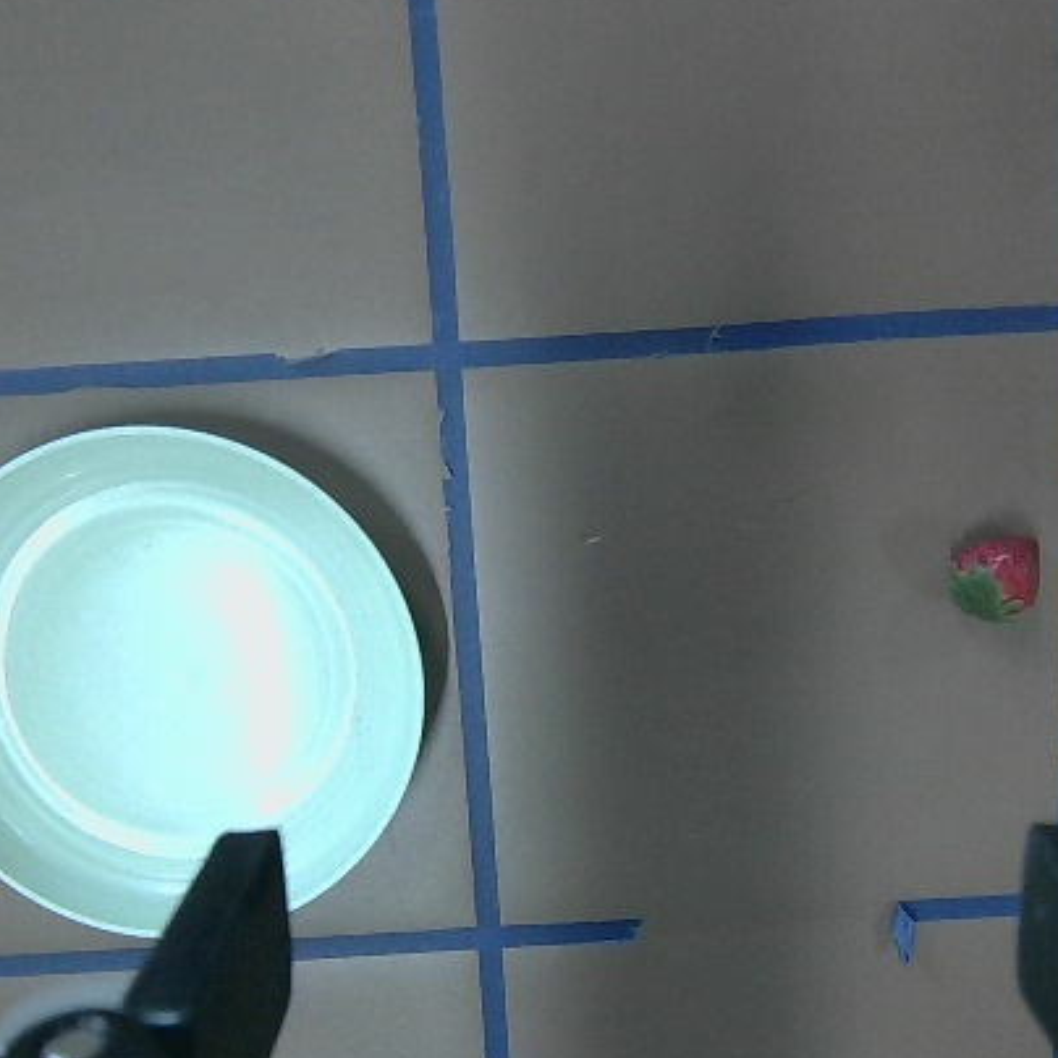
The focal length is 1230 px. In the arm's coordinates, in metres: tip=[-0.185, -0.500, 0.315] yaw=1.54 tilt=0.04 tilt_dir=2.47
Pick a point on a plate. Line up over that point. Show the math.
Plate: pixel (161, 648)
Spot straight below the gripper: (592, 522)
Gap right in the picture ≈ -0.168 m
Gap up in the picture ≈ -0.046 m
Picture right, in the arm's axes = (cos(yaw), sin(yaw)) = (cos(1.54), sin(1.54)) = (0.031, 1.000)
Picture up, in the arm's axes = (-sin(yaw), cos(yaw)) = (-1.000, 0.031)
Move = gap right * picture right + gap up * picture up = -0.168 * (0.031, 1.000) + (-0.046) * (-1.000, 0.031) = (0.041, -0.169) m
Target = tip + move = (-0.185, -0.500) + (0.041, -0.169) = (-0.144, -0.669) m
Length of the move = sqrt(0.041^2 + (-0.169)^2) = 0.174 m
Lined up before the move (within 0.02 m)? 0.174 >= 0.02, so no
